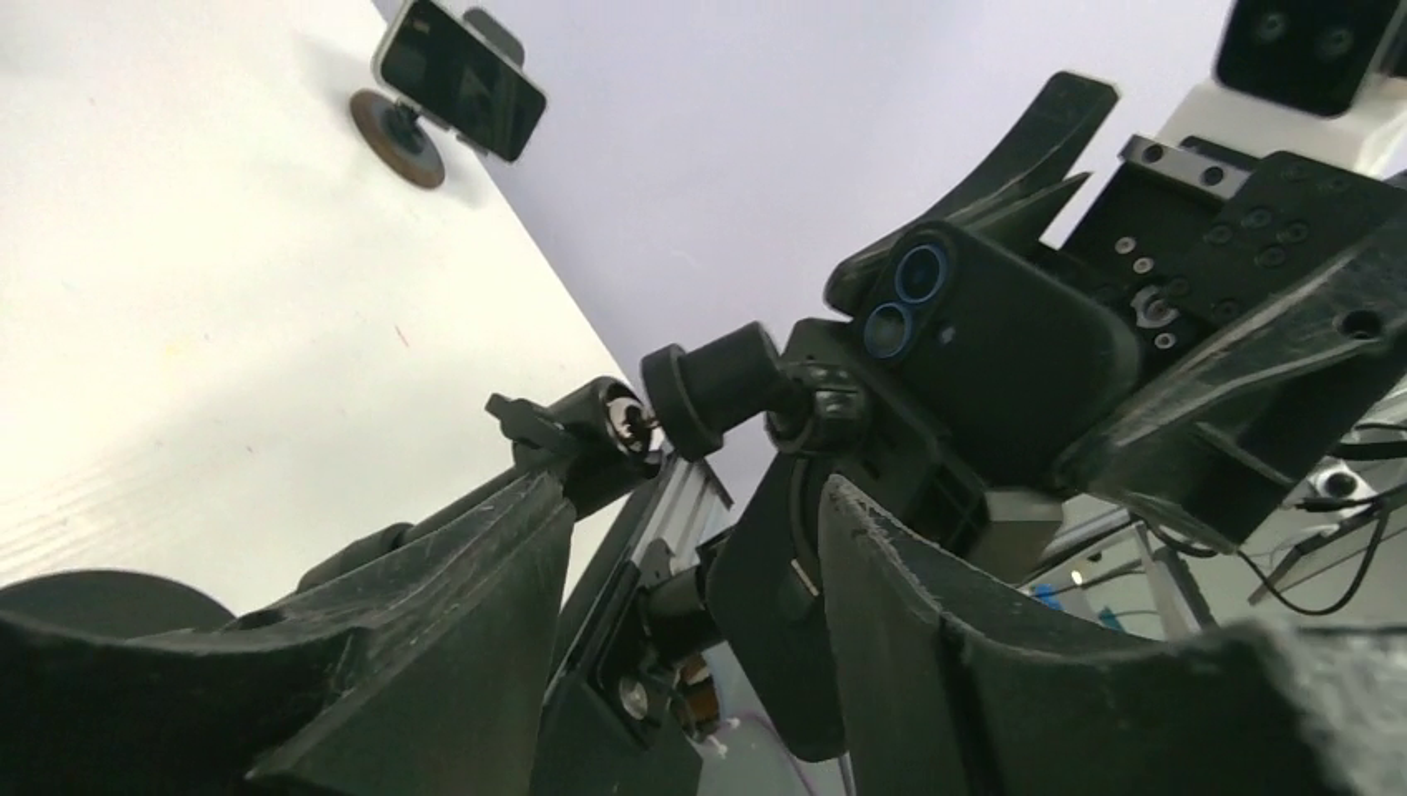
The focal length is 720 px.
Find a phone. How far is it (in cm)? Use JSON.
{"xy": [437, 65], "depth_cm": 54.0}
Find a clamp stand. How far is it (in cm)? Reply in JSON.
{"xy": [389, 123], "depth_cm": 59.2}
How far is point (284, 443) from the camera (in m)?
0.359
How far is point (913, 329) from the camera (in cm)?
18.8
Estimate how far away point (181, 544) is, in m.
0.291
